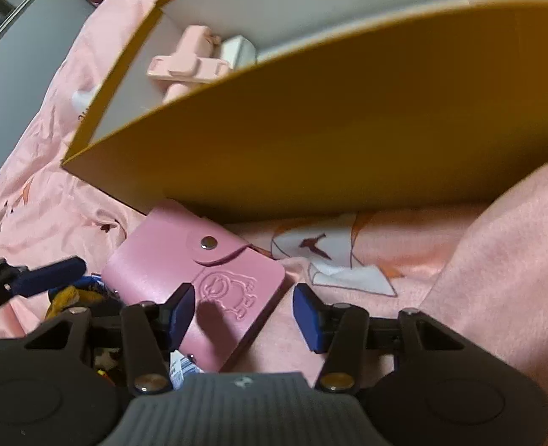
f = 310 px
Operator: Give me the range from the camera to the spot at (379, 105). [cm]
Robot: 9.6
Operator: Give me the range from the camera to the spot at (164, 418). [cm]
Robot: 4.4
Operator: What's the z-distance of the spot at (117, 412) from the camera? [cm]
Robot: 4.3
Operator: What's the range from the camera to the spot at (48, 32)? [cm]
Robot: 115.3
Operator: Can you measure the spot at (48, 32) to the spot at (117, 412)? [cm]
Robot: 195.5
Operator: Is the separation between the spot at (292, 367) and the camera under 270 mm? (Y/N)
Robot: Y
